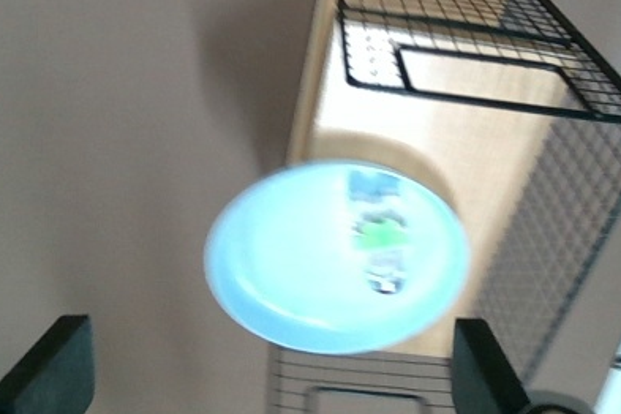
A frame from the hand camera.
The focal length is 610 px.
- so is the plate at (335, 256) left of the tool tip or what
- no
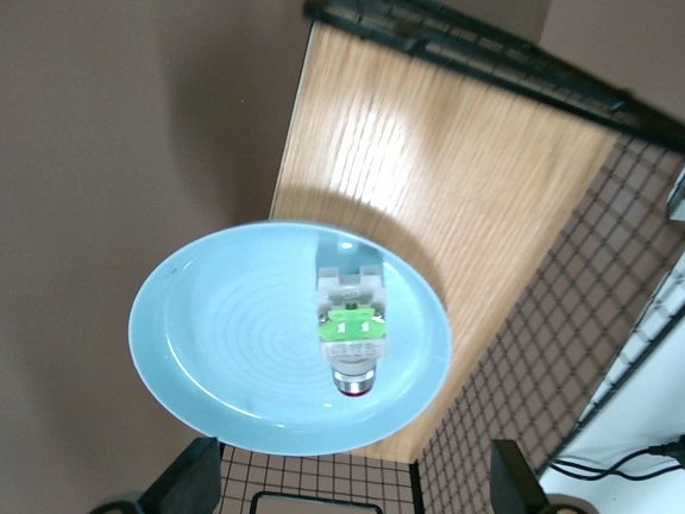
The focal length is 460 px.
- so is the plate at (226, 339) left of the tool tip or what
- yes
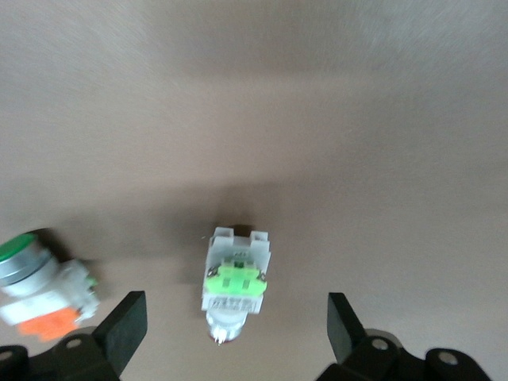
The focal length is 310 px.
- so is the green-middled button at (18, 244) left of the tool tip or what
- yes
